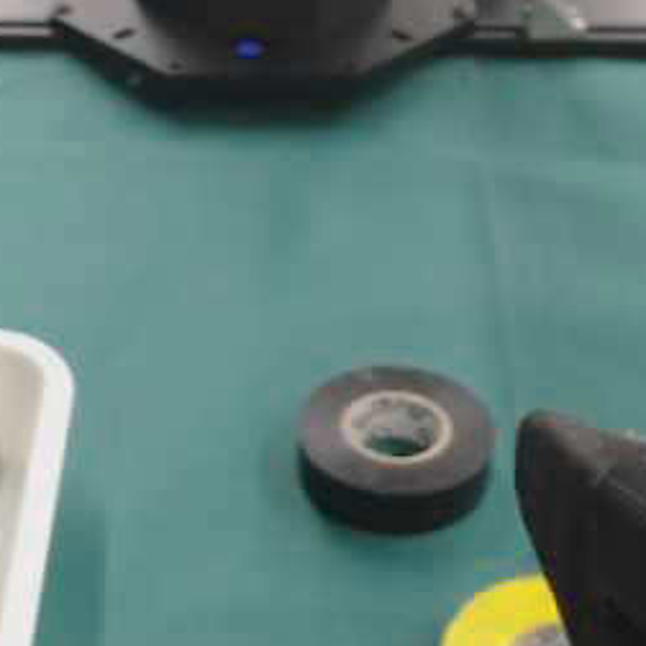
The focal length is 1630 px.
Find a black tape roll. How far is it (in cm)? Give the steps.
Location: (390, 439)
Edge pixels: (301, 449), (490, 449)
Apparent size = 490 − 301 = 189 px
Actual size ≈ 6.3 cm
Depth = focal length × actual size ÷ apparent size = 1630 × 6.3 ÷ 189 = 54.3 cm
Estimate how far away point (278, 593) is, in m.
0.52
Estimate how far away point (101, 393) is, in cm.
59.4
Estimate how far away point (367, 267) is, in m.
0.66
